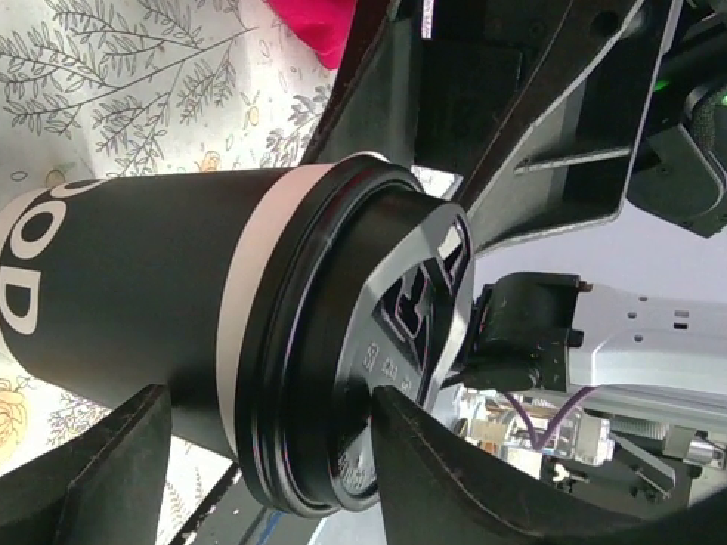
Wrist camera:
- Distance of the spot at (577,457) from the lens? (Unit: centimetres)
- Roughly 91.7cm from the viewpoint.
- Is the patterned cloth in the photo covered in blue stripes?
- No, it is a pale cloth with a leafy, floral print.
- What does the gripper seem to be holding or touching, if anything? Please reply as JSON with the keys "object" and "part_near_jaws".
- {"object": "disposable cup", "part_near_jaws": "the lid end"}
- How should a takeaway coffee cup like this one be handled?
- Hold it gently around the body and keep it upright when moving it, so the sides aren't crushed and nothing inside spills.
